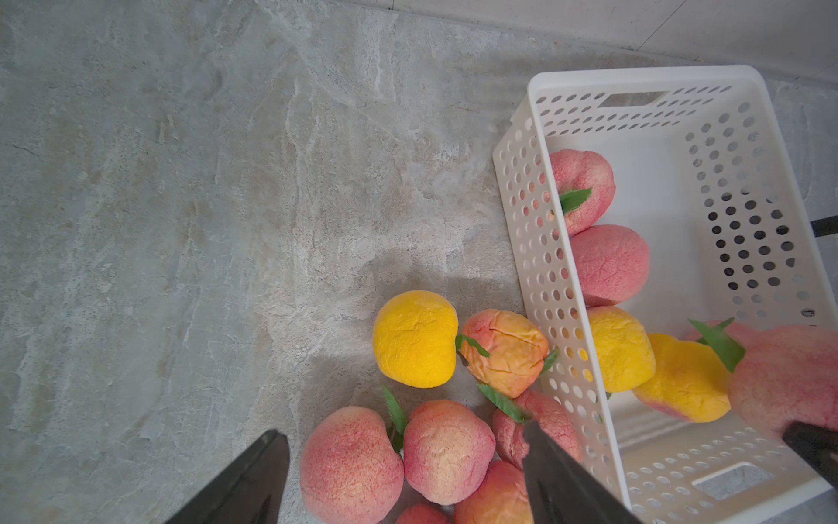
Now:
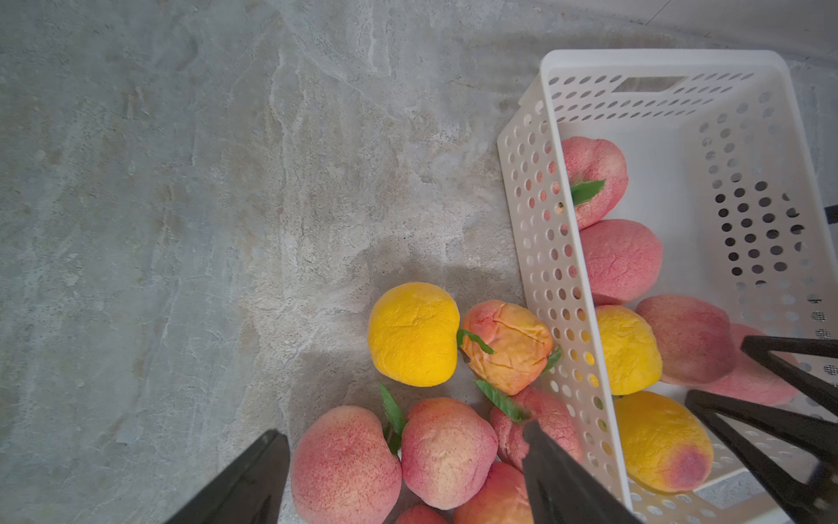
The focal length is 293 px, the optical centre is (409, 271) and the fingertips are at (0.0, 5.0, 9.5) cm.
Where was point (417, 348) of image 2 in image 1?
[417, 350]
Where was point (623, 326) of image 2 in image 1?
[615, 328]
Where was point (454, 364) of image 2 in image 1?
[453, 366]
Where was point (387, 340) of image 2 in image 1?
[390, 343]
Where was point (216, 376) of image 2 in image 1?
[232, 377]
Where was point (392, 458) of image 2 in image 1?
[395, 455]
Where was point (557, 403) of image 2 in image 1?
[556, 403]
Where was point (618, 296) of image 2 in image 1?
[610, 297]
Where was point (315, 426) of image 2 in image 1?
[323, 424]
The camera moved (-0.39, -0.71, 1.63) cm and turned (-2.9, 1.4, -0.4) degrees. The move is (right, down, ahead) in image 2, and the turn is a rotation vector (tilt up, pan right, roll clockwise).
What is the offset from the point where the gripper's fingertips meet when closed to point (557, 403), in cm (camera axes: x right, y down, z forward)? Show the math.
Match in image 1: (556, 403)
Lens distortion: small
Corrected for the turn = (556, 403) rotated by (2.9, -1.4, 0.4) degrees = (543, 385)
Parallax in y = 385 - 403 = -18 px
Pixels from centre = 385 - 271 = 114 px
Depth = (focal length * move down - pixels from centre * move ahead) / parallax = (293 * (-0.71) - 114 * 1.63) / (-18) = (-208.03 - 185.82) / (-18) = -393.85 / (-18) = 21.9 cm
Right of the camera ~ 11.1 cm
Down from the camera ~ 9.2 cm
Offset = (right, down, depth) - fingertips = (11.1, 9.2, 21.9) - (0.0, 5.0, 9.5) = (11.1, 4.2, 12.4) cm
Between the fingers? no
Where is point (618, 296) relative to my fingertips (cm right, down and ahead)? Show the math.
Match in image 1: (610, 297)
Lens distortion: small
Corrected for the turn = (610, 297) rotated by (2.9, -1.4, 0.4) degrees = (599, 283)
Parallax in x = 599 - 618 = -19 px
Pixels from centre = 599 - 409 = 190 px
Depth = (focal length * move right - pixels from centre * move ahead) / parallax = (293 * (-0.39) - 190 * 1.63) / (-19) = (-114.27 - 309.7) / (-19) = -423.97 / (-19) = 22.3 cm
Right of the camera = (x - centre x) * depth / focal length = (618 - 409) * 22.3 / 293 = 15.9 cm
Down from the camera = (y - centre y) * depth / focal length = (296 - 271) * 22.3 / 293 = 1.9 cm
Offset = (right, down, depth) - fingertips = (15.9, 1.9, 22.3) - (0.0, 5.0, 9.5) = (15.9, -3.1, 12.8) cm
Between the fingers? no
